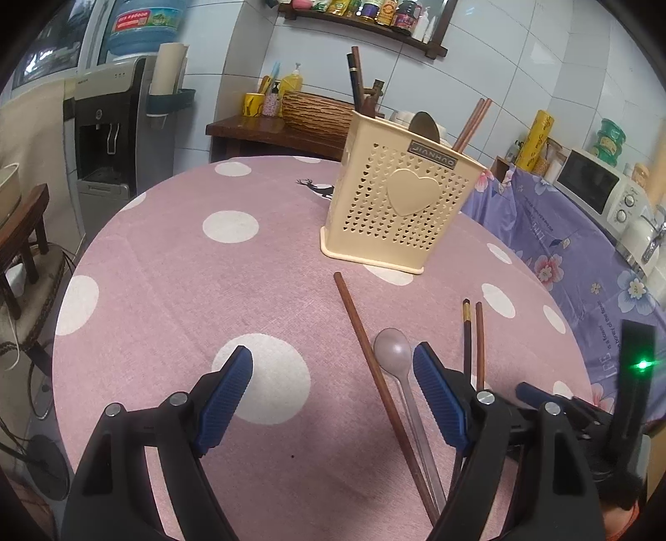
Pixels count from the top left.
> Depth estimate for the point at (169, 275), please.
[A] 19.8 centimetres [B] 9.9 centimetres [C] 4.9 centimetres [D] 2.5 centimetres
A
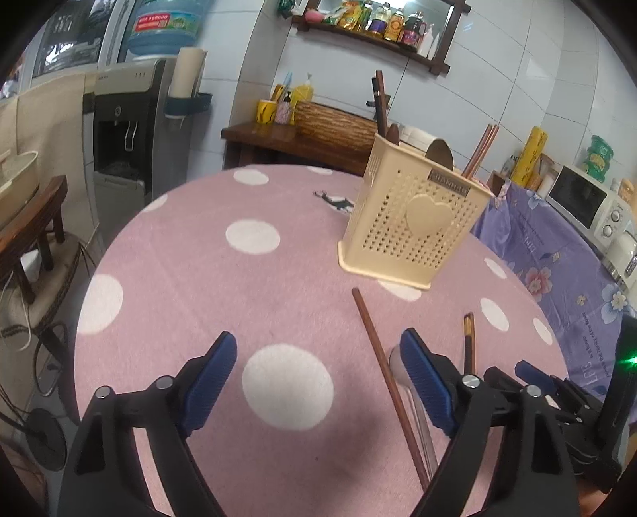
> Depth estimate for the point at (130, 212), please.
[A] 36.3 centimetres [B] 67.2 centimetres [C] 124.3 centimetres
B
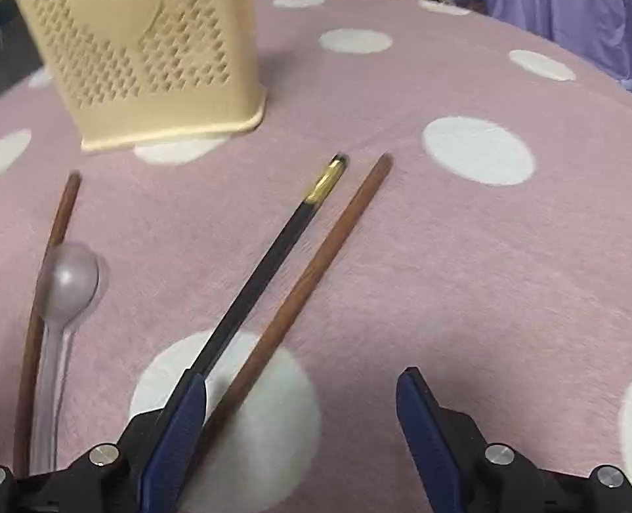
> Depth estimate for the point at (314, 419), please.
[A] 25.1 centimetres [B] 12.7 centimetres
B
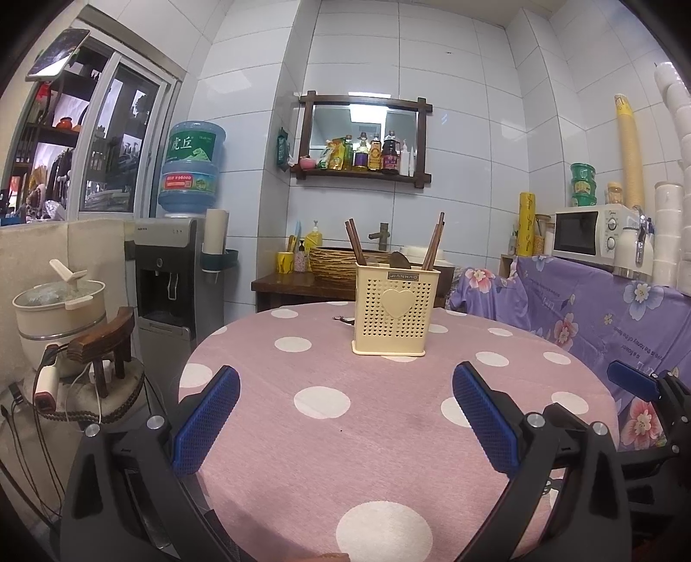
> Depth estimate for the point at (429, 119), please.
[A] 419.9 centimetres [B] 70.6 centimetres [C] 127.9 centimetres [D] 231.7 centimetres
C
